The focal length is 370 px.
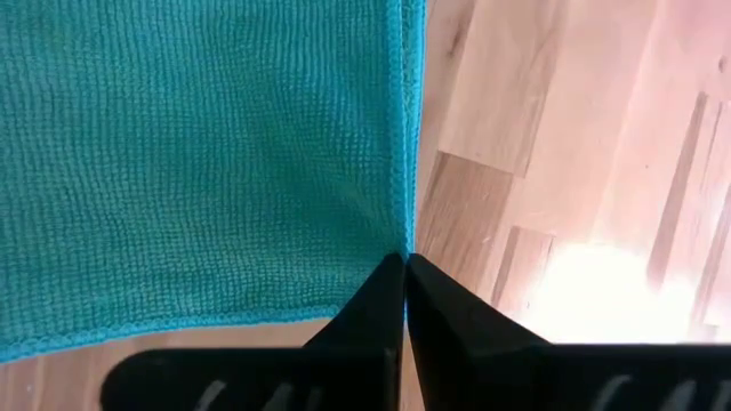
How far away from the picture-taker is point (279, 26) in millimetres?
118

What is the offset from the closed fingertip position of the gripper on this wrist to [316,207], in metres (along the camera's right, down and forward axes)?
(-0.028, -0.019, 0.017)

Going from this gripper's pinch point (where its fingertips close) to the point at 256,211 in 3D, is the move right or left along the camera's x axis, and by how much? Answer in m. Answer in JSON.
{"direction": "left", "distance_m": 0.048}

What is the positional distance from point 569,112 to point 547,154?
2.2 cm

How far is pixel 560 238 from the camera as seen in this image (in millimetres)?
172

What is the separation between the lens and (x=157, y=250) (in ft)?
0.382

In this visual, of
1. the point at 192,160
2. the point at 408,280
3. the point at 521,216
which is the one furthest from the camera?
the point at 521,216

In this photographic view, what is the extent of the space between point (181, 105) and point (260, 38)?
0.108 feet

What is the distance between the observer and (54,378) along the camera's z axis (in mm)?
114

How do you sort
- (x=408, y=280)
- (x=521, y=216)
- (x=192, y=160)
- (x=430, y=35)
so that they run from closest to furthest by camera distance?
(x=408, y=280), (x=192, y=160), (x=430, y=35), (x=521, y=216)

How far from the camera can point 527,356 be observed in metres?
0.039

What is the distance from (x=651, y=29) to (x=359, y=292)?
0.645 feet

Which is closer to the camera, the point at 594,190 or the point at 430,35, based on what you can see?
the point at 430,35

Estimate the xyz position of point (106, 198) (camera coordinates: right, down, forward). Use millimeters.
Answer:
(-79, -3, 111)

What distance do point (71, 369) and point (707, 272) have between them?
11.94 inches

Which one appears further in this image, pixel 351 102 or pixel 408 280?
pixel 351 102

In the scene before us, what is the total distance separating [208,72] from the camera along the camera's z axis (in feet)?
0.377

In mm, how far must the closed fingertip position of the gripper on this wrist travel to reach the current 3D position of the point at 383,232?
20

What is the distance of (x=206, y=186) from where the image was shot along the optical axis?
11.9 centimetres

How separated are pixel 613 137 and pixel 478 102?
0.078 metres

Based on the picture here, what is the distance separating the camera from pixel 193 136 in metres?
0.116

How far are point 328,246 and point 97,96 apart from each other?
0.082 m

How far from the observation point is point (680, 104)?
18.7cm

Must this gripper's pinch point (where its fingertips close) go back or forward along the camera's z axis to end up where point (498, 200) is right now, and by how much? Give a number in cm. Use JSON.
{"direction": "forward", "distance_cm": 4.9}

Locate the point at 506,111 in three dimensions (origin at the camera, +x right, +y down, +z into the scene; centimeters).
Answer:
(5.8, -4.0, 15.4)

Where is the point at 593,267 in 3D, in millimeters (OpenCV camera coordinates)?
(111, 30, 181)

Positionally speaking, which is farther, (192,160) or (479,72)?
(479,72)
